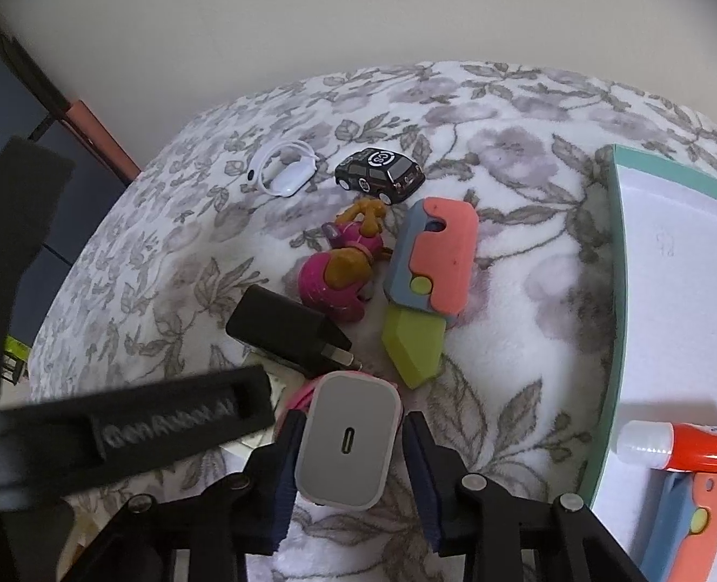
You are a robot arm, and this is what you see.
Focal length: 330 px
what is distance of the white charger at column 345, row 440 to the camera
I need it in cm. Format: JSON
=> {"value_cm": 9.5}
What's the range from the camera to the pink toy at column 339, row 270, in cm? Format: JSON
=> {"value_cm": 15.9}
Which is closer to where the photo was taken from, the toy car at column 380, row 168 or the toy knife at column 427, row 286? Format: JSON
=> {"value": "toy knife"}
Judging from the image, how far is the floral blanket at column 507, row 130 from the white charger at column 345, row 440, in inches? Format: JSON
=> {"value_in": 9.9}
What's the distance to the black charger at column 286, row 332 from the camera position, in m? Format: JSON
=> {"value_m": 0.147}
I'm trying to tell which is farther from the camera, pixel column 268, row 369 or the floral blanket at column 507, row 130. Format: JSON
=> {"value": "floral blanket at column 507, row 130"}
